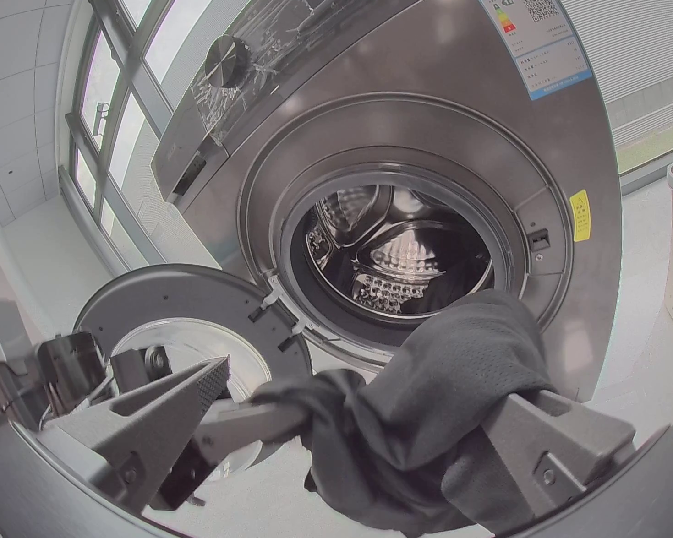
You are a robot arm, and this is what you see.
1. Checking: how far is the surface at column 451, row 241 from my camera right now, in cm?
Its depth is about 54.4cm.
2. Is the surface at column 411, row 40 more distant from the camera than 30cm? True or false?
false
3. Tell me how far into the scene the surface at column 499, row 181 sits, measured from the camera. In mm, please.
I'd say 186mm.
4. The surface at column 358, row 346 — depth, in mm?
Maybe 435mm.
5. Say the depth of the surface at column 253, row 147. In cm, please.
Roughly 24.8cm.
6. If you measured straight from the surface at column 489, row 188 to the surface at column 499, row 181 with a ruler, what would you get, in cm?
About 1.1cm apart.
